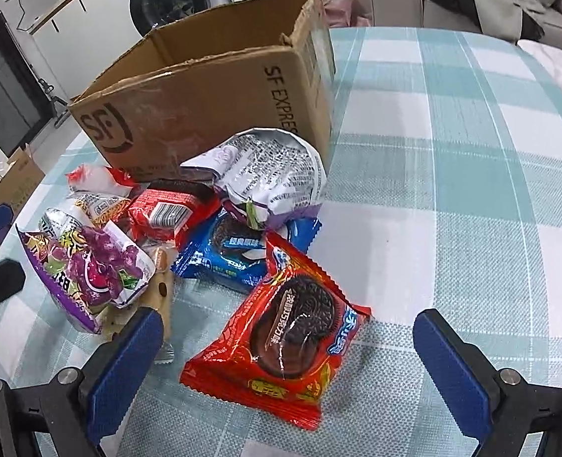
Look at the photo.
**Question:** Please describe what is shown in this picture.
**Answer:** Several wrapped snack packets lie on a checked tablecloth in front of an open cardboard box, with the fingers of a gripper visible in the foreground.

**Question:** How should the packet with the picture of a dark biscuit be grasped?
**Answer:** Gently, by its sides, without crushing it.

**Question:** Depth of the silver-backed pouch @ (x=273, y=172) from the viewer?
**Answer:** Around 16.2 cm

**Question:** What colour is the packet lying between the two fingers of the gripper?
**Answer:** The packet between the gripper's fingers is red.

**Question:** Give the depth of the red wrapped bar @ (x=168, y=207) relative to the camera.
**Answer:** Around 21.2 cm

